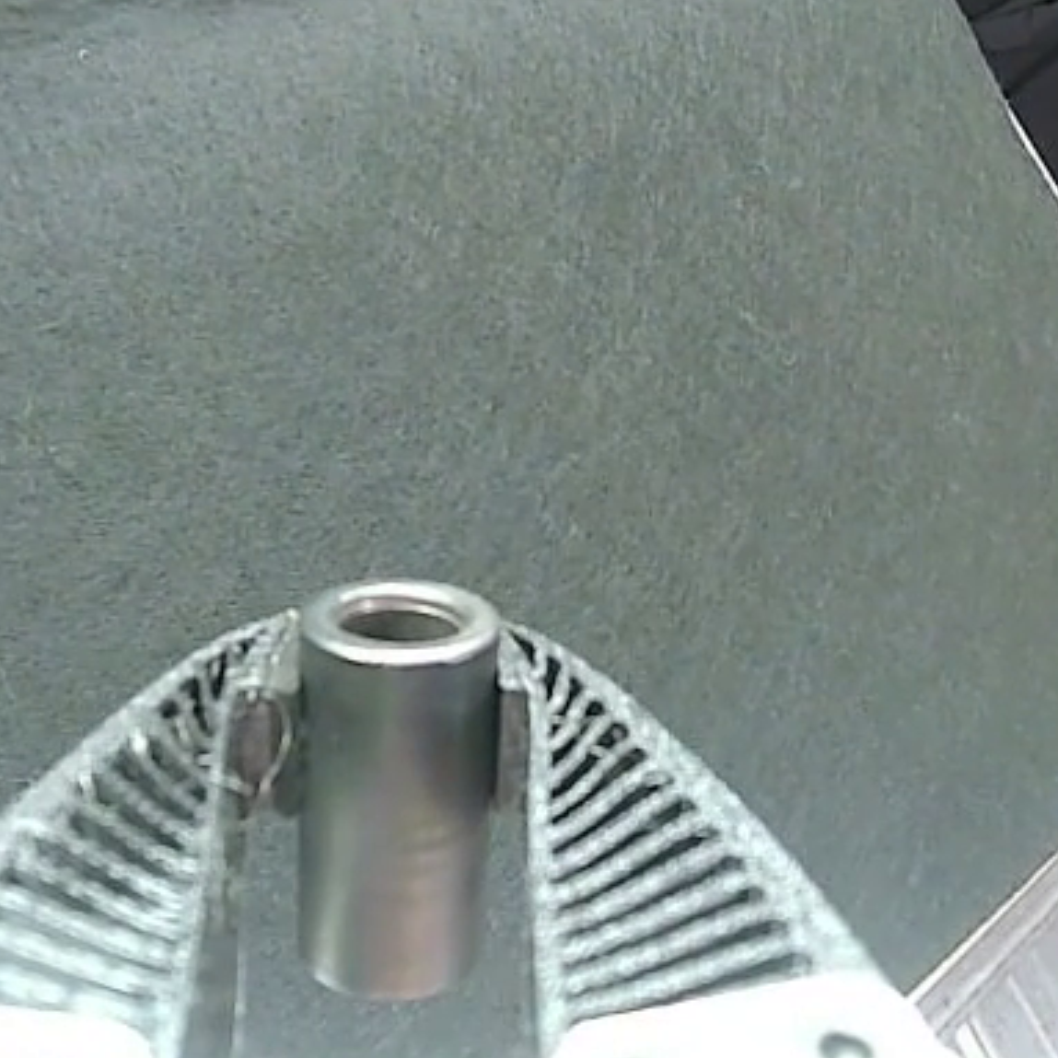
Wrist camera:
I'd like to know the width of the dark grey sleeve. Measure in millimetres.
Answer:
20mm
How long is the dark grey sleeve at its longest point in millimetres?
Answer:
43mm
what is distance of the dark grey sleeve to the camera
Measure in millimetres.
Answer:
123mm
